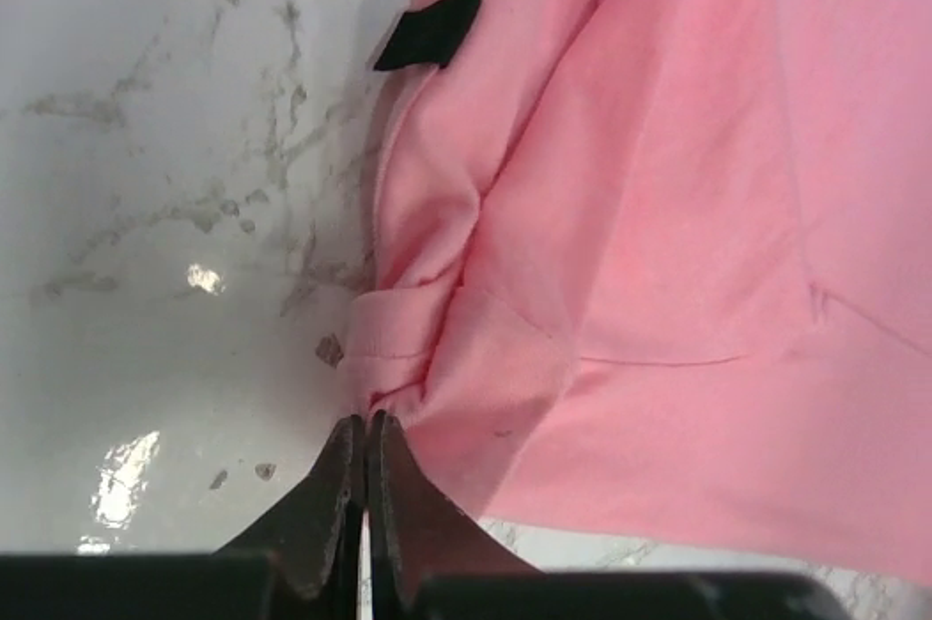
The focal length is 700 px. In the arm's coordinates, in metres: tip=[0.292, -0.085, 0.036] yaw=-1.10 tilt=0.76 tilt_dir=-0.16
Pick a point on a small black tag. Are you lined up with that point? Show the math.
Small black tag: pixel (429, 34)
Where the gripper would land, going straight down: (312, 395)
Gap right in the image ~ 0.027 m
Gap up in the image ~ 0.084 m
Image right, in the arm's axes = (cos(yaw), sin(yaw)) = (cos(-1.10), sin(-1.10)) = (0.454, -0.891)
Image up, in the arm's axes = (-sin(yaw), cos(yaw)) = (0.891, 0.454)
Move = gap right * image right + gap up * image up = 0.027 * (0.454, -0.891) + 0.084 * (0.891, 0.454) = (0.087, 0.014) m
Goal = tip + move = (0.292, -0.085) + (0.087, 0.014) = (0.379, -0.071) m
Length of the move = sqrt(0.087**2 + 0.014**2) = 0.088 m
Lined up (within 0.02 m)? 0.088 >= 0.02, so no
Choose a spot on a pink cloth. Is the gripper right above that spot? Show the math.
Pink cloth: pixel (645, 319)
Where the gripper would land, going straight down: (312, 395)
Gap right in the image ~ 0.111 m
Gap up in the image ~ 0.008 m
Image right, in the arm's axes = (cos(yaw), sin(yaw)) = (cos(-1.10), sin(-1.10)) = (0.454, -0.891)
Image up, in the arm's axes = (-sin(yaw), cos(yaw)) = (0.891, 0.454)
Move = gap right * image right + gap up * image up = 0.111 * (0.454, -0.891) + 0.008 * (0.891, 0.454) = (0.058, -0.095) m
Goal = tip + move = (0.292, -0.085) + (0.058, -0.095) = (0.350, -0.180) m
Length of the move = sqrt(0.058**2 + (-0.095)**2) = 0.111 m
Lined up (within 0.02 m)? 0.111 >= 0.02, so no
